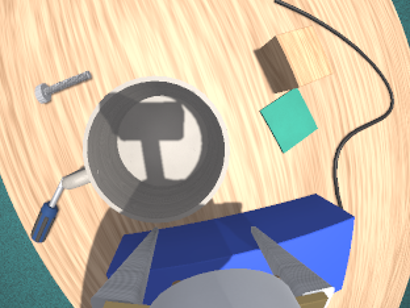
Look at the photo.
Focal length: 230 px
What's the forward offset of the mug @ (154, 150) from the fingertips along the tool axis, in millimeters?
Around 50 millimeters forward.
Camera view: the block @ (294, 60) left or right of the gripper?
I'm going with right.
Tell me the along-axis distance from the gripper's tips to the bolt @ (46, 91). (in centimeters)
About 3.8 centimeters.
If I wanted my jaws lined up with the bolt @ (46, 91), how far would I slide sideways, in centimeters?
Just about 14.4 centimeters left.
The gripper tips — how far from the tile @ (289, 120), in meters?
0.130 meters away.
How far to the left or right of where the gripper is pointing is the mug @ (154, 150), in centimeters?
Approximately 4.2 centimeters left.
